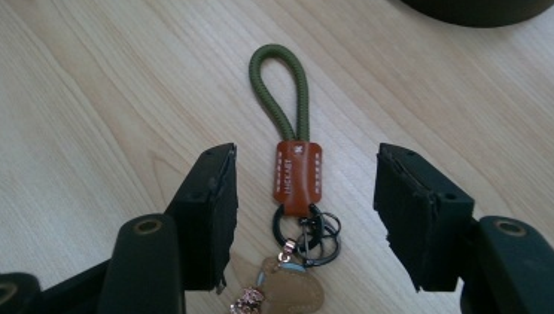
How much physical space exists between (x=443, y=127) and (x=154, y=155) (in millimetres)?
169

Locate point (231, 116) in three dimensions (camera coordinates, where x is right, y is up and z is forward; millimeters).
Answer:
(-27, 24, 192)

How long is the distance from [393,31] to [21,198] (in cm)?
24.2

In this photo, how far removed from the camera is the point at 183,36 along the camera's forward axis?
0.204 metres

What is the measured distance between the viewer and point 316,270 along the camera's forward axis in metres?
0.172

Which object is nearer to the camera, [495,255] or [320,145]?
[495,255]

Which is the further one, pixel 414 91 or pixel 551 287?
pixel 414 91

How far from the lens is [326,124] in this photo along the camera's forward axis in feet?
0.622

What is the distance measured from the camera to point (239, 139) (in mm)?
189

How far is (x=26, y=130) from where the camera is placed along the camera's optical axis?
192mm

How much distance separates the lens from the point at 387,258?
0.173 meters

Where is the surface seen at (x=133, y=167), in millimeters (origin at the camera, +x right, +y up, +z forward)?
(-82, -6, 186)

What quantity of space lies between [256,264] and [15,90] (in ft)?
0.594

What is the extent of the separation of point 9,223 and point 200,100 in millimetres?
125

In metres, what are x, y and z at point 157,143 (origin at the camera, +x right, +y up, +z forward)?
(-0.070, 0.008, 0.189)

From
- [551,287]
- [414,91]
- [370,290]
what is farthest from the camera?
[414,91]

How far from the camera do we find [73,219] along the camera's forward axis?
180 mm

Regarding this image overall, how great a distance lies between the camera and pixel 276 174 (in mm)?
177

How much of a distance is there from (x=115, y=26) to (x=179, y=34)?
4.3cm

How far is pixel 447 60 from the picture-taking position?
0.197 metres

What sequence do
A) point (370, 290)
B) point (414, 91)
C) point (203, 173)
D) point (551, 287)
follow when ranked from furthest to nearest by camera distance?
point (414, 91) → point (370, 290) → point (203, 173) → point (551, 287)

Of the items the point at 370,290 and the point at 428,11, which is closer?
the point at 370,290
